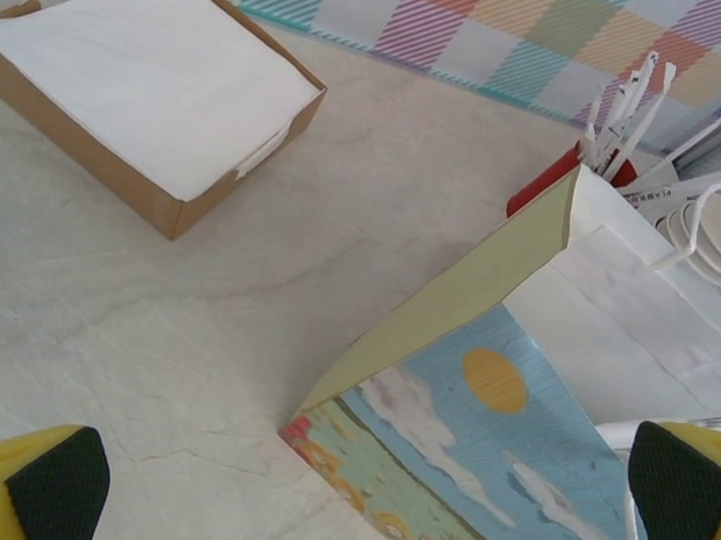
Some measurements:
Estimate depth: pixel <106, 373>.
a. 9.5 cm
b. 18.9 cm
c. 37.7 cm
d. 4.8 cm
Answer:
c.
How do pixel <68, 135> and pixel <618, 82> compare, which is closer to the camera?
a. pixel <618, 82>
b. pixel <68, 135>
Answer:
b.
dist pixel <618, 82> to pixel <313, 320>?
a. 60.5 cm
b. 175.6 cm
c. 103.1 cm
Answer:
a.
Which is closer: pixel <15, 237>, pixel <313, 320>?
a. pixel <15, 237>
b. pixel <313, 320>
Answer:
a.
Quick one: depth of pixel <510, 133>?
a. 38.7 cm
b. 71.8 cm
Answer:
b.
